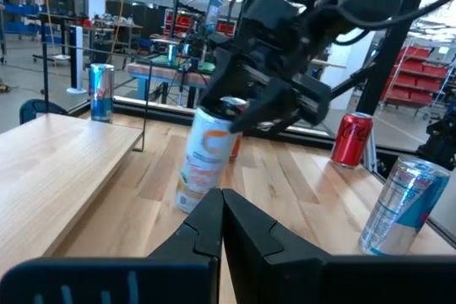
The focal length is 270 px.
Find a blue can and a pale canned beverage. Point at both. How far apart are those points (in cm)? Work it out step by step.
Blue can: pixel (100, 71), depth ≈ 62.3 cm
Pale canned beverage: pixel (418, 178), depth ≈ 30.4 cm
Offset across the image ≈ 51.7 cm
Depth offset = 62.3 - 30.4 = 31.9 cm
Total distance = sqrt(offset across the image^2 + depth offset^2) = sqrt(51.7^2 + 31.9^2) = 60.7 cm
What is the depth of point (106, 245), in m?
0.32
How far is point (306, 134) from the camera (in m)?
0.79
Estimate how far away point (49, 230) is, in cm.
26.0
